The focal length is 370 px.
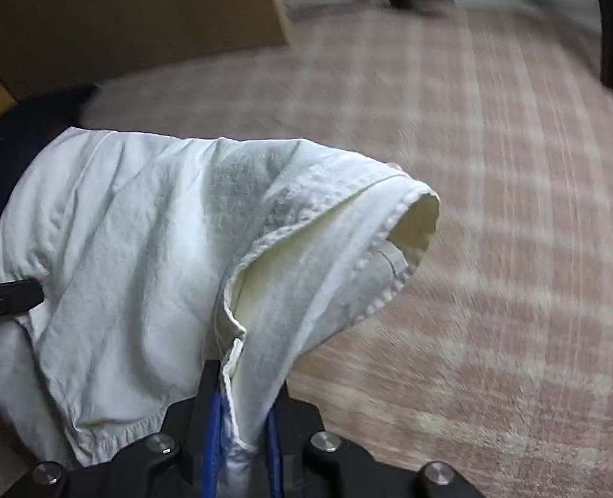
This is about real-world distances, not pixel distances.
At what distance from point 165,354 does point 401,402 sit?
0.12m

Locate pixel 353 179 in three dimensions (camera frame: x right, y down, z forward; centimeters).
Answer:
(1.5, -2.1, 11.5)

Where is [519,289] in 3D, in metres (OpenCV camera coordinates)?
(0.122, 0.020, 0.187)

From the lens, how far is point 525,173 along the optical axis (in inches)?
8.58

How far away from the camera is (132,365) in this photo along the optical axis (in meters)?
0.13

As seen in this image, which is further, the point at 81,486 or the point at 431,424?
the point at 431,424

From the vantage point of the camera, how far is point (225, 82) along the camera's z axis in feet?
1.14

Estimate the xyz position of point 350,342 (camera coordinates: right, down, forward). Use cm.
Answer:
(2.5, 5.0, 19.9)

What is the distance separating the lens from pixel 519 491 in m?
0.14

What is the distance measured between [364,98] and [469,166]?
0.341 feet

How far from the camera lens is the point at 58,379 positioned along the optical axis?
13.8 centimetres

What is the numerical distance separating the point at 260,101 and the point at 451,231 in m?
0.20

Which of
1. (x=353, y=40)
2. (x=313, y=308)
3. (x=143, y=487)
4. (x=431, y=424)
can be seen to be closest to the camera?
(x=143, y=487)

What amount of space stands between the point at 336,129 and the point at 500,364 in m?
0.20

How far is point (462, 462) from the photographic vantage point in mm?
154

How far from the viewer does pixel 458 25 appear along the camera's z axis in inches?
11.91

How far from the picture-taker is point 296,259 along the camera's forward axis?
107mm

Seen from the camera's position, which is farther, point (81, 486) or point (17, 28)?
point (17, 28)

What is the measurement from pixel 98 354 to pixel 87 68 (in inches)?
17.71

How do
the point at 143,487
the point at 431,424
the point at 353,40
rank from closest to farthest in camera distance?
the point at 143,487 → the point at 431,424 → the point at 353,40

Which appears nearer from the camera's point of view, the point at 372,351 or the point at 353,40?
the point at 372,351

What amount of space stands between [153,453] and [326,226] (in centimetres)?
7.5

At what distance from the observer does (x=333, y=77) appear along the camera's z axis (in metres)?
0.31
